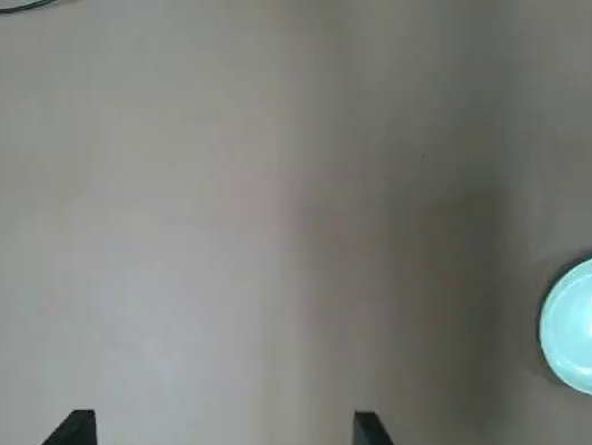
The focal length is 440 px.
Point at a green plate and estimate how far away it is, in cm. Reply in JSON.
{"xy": [580, 328], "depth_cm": 60.6}
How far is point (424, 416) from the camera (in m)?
0.627
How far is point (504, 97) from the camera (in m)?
0.585
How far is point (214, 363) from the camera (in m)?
0.620
